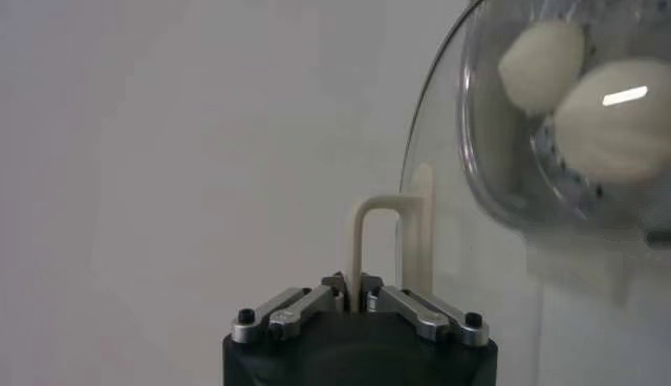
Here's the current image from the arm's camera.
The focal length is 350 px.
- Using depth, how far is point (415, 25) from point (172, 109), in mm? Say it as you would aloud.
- Three hundred seventy-three millimetres
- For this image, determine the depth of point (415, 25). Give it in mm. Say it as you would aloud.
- Five hundred three millimetres
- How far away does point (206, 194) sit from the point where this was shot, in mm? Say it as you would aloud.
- Four hundred seventy-six millimetres
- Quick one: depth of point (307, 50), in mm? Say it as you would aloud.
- Four hundred ninety-eight millimetres
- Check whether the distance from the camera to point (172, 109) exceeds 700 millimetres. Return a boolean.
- False
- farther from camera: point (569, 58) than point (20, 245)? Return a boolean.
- False
